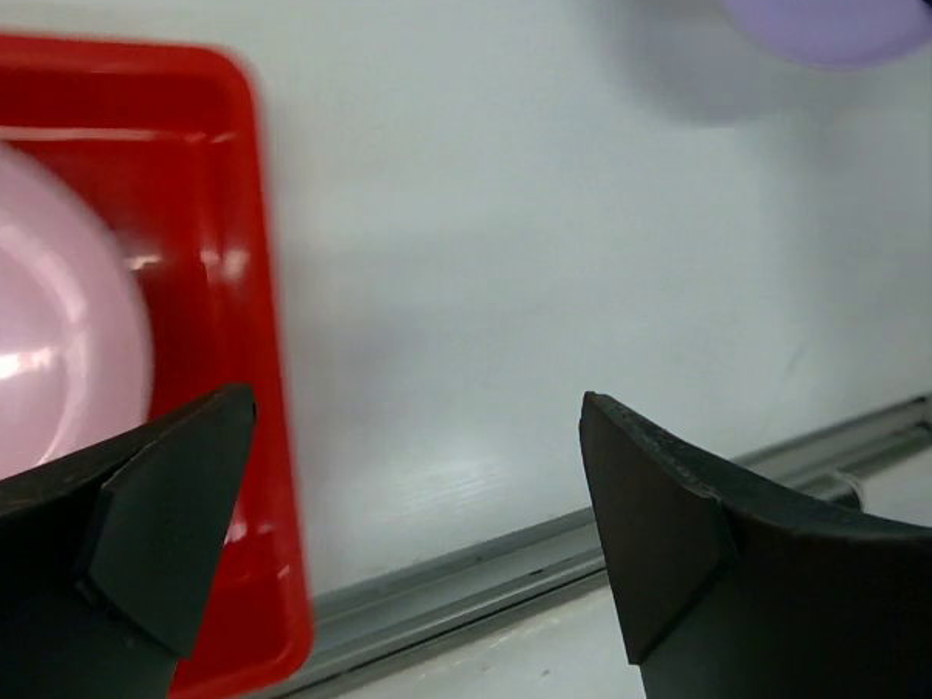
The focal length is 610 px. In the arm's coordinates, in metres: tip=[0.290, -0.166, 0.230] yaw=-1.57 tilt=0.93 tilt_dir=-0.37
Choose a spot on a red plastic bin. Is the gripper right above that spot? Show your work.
Red plastic bin: at (144, 127)
Going straight down, the gripper lands at: (288, 359)
Gap right in the picture ≈ -0.059 m
Gap up in the picture ≈ 0.114 m
Picture right, in the arm's axes = (cos(yaw), sin(yaw)) = (cos(-1.57), sin(-1.57)) = (0.001, -1.000)
Picture up, in the arm's axes = (-sin(yaw), cos(yaw)) = (1.000, 0.001)
Move = gap right · picture right + gap up · picture up = -0.059 · (0.001, -1.000) + 0.114 · (1.000, 0.001) = (0.114, 0.059) m
Goal = tip + move = (0.290, -0.166) + (0.114, 0.059) = (0.404, -0.107) m
Length of the move = √(0.114² + 0.059²) = 0.128 m
Lined up (within 0.02 m)? 0.128 ≥ 0.02, so no
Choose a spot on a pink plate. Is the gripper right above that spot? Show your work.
Pink plate: at (47, 350)
Going straight down, the gripper lands at: (288, 359)
Gap right in the picture ≈ -0.097 m
Gap up in the picture ≈ 0.005 m
Picture right, in the arm's axes = (cos(yaw), sin(yaw)) = (cos(-1.57), sin(-1.57)) = (0.001, -1.000)
Picture up, in the arm's axes = (-sin(yaw), cos(yaw)) = (1.000, 0.001)
Move = gap right · picture right + gap up · picture up = -0.097 · (0.001, -1.000) + 0.005 · (1.000, 0.001) = (0.005, 0.097) m
Goal = tip + move = (0.290, -0.166) + (0.005, 0.097) = (0.295, -0.069) m
Length of the move = √(0.005² + 0.097²) = 0.097 m
Lined up (within 0.02 m)? 0.097 ≥ 0.02, so no
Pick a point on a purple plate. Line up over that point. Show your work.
Purple plate: at (824, 11)
Going straight down, the gripper lands at: (288, 359)
Gap right in the picture ≈ 0.277 m
Gap up in the picture ≈ 0.189 m
Picture right, in the arm's axes = (cos(yaw), sin(yaw)) = (cos(-1.57), sin(-1.57)) = (0.001, -1.000)
Picture up, in the arm's axes = (-sin(yaw), cos(yaw)) = (1.000, 0.001)
Move = gap right · picture right + gap up · picture up = 0.277 · (0.001, -1.000) + 0.189 · (1.000, 0.001) = (0.189, -0.277) m
Goal = tip + move = (0.290, -0.166) + (0.189, -0.277) = (0.479, -0.443) m
Length of the move = √(0.189² + (-0.277)²) = 0.335 m
Lined up already (within 0.02 m)? 0.335 ≥ 0.02, so no
